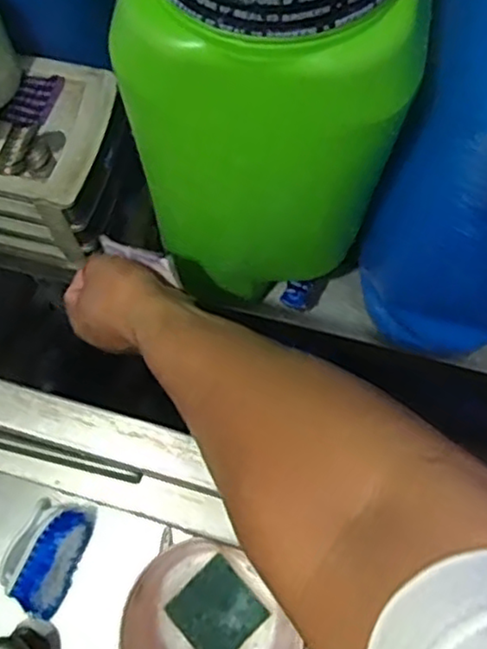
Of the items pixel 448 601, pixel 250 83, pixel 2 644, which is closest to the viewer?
pixel 448 601

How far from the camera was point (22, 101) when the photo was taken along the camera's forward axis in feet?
1.85

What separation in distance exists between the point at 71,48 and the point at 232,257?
0.26 metres

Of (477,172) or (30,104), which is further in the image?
(30,104)

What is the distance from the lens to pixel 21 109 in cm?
56.4

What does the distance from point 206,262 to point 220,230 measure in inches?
2.58

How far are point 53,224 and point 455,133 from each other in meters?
0.37

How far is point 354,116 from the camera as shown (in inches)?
13.22

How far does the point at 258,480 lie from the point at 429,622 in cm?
10.1

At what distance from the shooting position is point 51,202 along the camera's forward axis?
1.789ft

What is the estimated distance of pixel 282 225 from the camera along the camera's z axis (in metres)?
0.46

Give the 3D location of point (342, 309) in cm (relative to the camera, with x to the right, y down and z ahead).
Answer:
(10.0, -1.7, 68.7)

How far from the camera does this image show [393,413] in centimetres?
30.2

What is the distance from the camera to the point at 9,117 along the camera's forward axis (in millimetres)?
564

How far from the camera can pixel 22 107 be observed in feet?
1.85

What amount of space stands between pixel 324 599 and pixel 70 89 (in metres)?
0.49

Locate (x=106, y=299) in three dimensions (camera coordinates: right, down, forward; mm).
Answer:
(-96, -18, 463)

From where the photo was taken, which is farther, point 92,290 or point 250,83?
point 92,290

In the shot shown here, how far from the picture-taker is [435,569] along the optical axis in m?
0.22

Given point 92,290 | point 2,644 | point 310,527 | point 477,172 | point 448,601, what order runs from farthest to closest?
point 2,644, point 92,290, point 477,172, point 310,527, point 448,601

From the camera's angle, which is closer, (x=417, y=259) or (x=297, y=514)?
(x=297, y=514)

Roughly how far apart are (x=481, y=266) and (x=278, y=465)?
23.6 centimetres

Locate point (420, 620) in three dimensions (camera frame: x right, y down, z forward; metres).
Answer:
(0.051, 0.084, 0.205)
